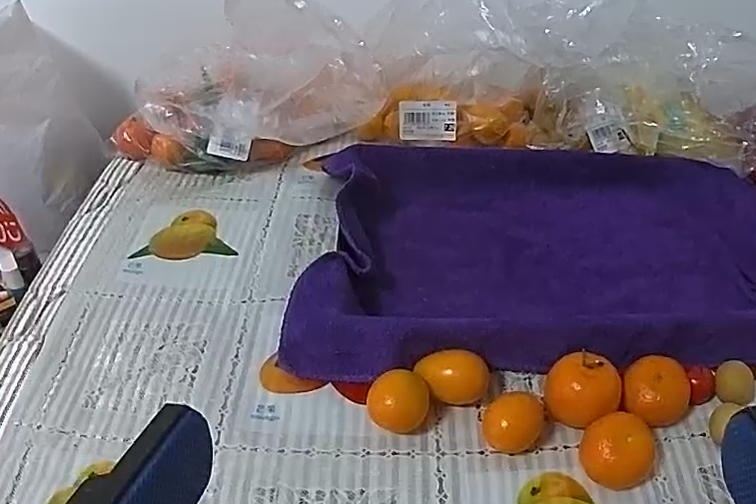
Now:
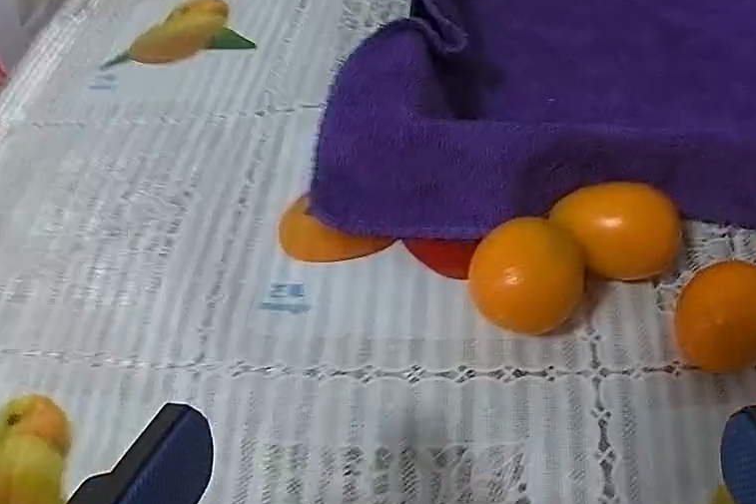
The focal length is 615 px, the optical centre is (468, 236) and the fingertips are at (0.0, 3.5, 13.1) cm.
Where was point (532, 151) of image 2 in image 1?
[403, 334]
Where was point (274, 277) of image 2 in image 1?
[258, 401]
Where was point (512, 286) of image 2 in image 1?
[388, 406]
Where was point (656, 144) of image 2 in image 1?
[478, 328]
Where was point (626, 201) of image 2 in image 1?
[457, 360]
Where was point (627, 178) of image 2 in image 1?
[460, 347]
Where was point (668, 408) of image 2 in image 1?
[480, 472]
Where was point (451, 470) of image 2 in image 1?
[357, 501]
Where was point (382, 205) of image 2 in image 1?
[320, 362]
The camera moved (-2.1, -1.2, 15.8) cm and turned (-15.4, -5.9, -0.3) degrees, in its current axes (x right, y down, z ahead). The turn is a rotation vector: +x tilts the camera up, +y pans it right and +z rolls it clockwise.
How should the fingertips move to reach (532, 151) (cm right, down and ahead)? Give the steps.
Same point in image 1: (403, 334)
Lens distortion: small
Corrected for the turn = (403, 334) rotated by (15.4, 5.9, 0.3) degrees = (467, 167)
Parallax in x = 467 − 532 = -65 px
Pixels from centre = 467 − 468 = -1 px
Depth = (focal length × move right − pixels from centre × move ahead) ÷ parallax = (615 × (-2.1) − (-1) × 15.8) ÷ (-65) = (-1291.5 − (-15.8)) ÷ (-65) = -1275.7 ÷ (-65) = 19.6 cm
Right of the camera = (x − centre x) × depth ÷ focal length = (532 − 468) × 19.6 ÷ 615 = 2.0 cm
Down from the camera = (y − centre y) × depth ÷ focal length = (151 − 236) × 19.6 ÷ 615 = -2.7 cm
From the fingertips = (right, down, depth) − fingertips = (2.0, -2.7, 19.6) − (0.0, 3.5, 13.1) = (2.0, -6.2, 6.5) cm
Between the fingers? no
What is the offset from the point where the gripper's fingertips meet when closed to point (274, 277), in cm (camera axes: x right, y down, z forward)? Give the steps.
Same point in image 1: (258, 401)
Lens distortion: too large to triangulate
Depth ≈ 19.9 cm
Right of the camera ≈ -6.5 cm
Down from the camera ≈ 1.4 cm
From the fingertips = (right, down, depth) − fingertips = (-6.5, 1.4, 19.9) − (0.0, 3.5, 13.1) = (-6.5, -2.1, 6.8) cm
Between the fingers? no
